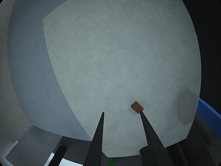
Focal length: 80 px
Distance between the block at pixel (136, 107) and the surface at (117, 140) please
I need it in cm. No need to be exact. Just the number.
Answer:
16
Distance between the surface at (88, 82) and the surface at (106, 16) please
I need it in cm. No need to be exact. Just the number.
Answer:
15
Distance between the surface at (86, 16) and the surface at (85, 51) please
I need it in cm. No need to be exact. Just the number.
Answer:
8
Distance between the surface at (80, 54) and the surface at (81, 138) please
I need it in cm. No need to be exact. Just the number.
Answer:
31
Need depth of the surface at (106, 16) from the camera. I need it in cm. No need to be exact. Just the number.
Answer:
14
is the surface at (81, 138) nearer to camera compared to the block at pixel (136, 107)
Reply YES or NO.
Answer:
NO
